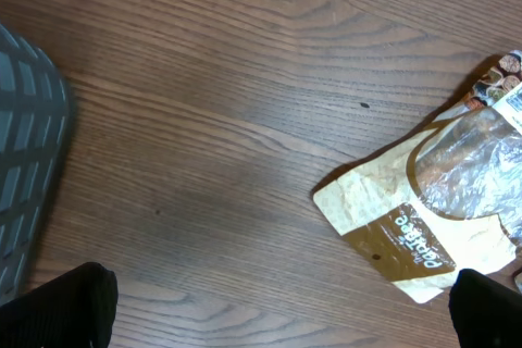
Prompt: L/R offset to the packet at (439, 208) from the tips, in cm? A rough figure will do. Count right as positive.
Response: +13

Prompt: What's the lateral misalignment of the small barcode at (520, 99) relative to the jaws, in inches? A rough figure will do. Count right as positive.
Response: +8

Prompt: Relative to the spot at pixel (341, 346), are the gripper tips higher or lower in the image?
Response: higher

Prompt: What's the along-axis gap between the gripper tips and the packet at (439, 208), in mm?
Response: 163

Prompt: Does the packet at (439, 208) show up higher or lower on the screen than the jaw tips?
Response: higher

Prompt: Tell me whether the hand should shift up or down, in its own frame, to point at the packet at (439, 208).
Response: down

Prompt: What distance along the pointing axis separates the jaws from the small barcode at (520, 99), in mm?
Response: 210

